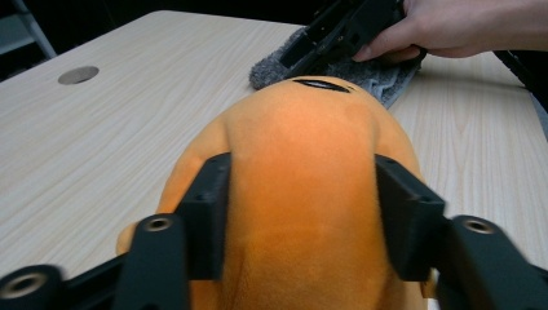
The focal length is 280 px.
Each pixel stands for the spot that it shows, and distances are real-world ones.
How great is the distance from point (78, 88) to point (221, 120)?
326 mm

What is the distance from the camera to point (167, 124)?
28.5 cm

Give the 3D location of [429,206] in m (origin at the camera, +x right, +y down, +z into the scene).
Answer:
(0.039, 0.013, 0.071)

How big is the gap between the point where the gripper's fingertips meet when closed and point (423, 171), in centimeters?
15.6

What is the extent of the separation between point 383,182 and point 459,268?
1.25 inches

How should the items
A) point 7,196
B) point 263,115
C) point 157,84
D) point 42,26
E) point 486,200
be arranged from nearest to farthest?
point 263,115
point 486,200
point 7,196
point 157,84
point 42,26

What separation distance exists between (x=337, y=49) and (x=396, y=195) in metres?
0.221

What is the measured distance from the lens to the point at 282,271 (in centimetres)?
8.1

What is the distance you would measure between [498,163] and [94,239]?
1.031 feet

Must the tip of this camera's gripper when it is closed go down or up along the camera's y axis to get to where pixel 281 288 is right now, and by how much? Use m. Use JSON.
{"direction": "down", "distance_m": 0.031}

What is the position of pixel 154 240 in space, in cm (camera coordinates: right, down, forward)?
(-2.6, 1.9, 6.1)

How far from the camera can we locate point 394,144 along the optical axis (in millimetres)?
116

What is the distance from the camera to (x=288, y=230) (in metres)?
0.083

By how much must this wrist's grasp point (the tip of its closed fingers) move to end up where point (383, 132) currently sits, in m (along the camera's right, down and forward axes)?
(0.035, -0.017, 0.002)

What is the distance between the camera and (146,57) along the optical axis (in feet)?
1.309

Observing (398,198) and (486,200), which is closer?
(398,198)

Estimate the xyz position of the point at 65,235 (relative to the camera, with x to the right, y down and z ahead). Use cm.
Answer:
(-14.9, 5.8, 19.9)

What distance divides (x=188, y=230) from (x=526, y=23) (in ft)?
1.053

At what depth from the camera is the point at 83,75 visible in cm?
37.0

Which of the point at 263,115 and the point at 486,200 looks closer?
the point at 263,115

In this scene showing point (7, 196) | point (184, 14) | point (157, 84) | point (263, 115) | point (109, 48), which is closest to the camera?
point (263, 115)

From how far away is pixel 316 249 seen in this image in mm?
82

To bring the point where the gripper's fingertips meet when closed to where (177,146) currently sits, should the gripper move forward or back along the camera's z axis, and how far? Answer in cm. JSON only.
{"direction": "forward", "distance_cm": 14.6}

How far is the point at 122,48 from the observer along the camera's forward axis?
42.6 centimetres

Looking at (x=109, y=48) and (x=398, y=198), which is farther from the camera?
(x=109, y=48)

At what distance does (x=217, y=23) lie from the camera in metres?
0.477

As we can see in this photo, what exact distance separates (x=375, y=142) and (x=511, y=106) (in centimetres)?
26.8
